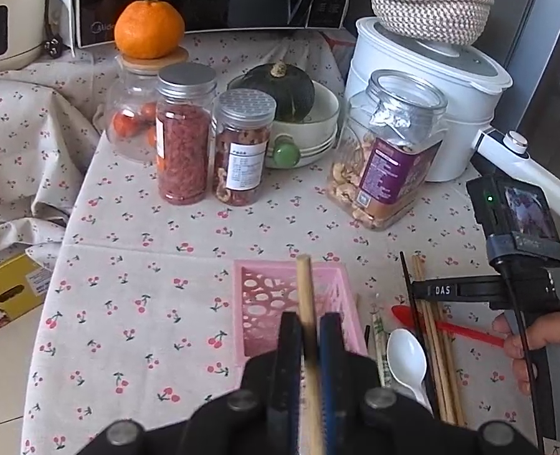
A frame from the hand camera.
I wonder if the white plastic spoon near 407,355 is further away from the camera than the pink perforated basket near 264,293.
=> Yes
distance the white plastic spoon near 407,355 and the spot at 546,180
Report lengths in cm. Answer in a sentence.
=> The distance separating the white plastic spoon near 407,355 and the spot at 546,180 is roughly 30 cm.
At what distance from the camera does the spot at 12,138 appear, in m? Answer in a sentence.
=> The distance from the camera to the spot at 12,138 is 0.43 m.
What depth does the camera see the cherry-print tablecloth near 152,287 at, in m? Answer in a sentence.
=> The camera sees the cherry-print tablecloth near 152,287 at a depth of 0.34 m.
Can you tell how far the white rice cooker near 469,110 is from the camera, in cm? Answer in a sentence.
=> The white rice cooker near 469,110 is at a depth of 42 cm.
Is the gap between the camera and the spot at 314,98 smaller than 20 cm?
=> No
